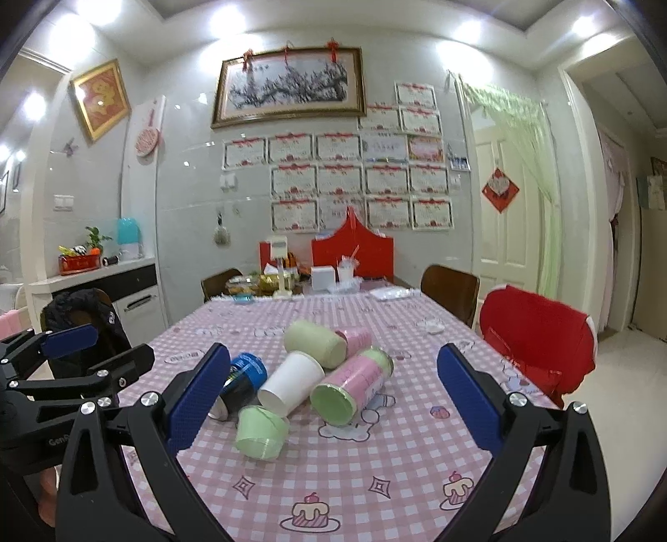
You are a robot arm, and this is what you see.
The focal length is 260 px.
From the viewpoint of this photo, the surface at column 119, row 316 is 103.4 centimeters away.
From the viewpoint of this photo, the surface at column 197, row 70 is 123.7 centimeters away.
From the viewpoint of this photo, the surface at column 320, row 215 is 143.2 centimeters away.
